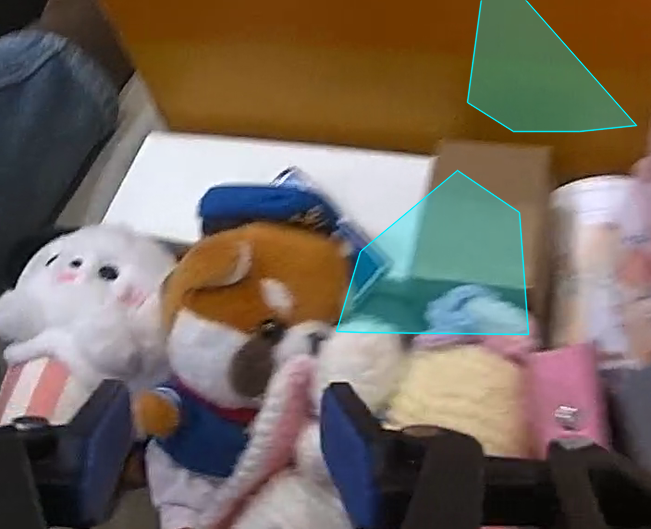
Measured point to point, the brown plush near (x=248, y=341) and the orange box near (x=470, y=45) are 131 millimetres apart.
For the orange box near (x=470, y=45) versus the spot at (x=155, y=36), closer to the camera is the orange box near (x=470, y=45).
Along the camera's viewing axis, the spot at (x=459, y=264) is 226 millimetres out.
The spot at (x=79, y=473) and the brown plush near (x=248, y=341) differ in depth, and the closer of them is the spot at (x=79, y=473).
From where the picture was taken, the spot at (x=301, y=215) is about 226 millimetres away.
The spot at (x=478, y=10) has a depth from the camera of 221 millimetres.
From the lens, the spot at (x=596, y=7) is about 202 millimetres away.
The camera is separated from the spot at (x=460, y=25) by 228 millimetres.
